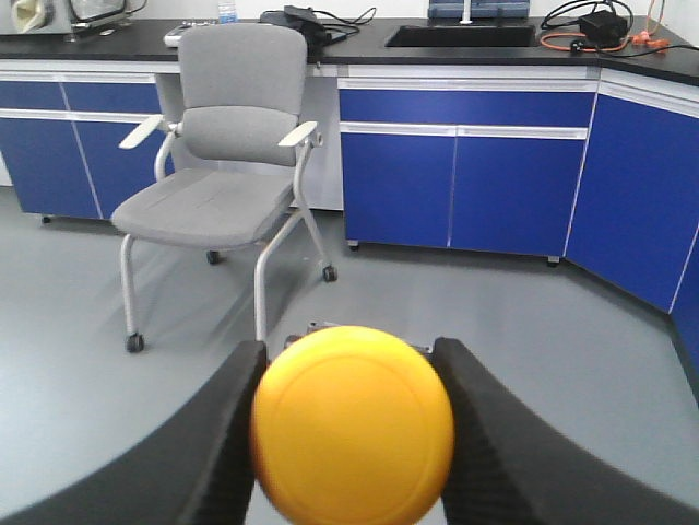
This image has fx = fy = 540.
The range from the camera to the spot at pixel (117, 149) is two hundred six centimetres.
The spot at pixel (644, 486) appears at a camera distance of seven centimetres.
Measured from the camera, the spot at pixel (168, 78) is one hundred ninety-one centimetres away.
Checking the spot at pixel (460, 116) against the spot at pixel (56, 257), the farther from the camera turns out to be the spot at pixel (56, 257).
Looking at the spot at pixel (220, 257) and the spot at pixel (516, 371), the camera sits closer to the spot at pixel (516, 371).
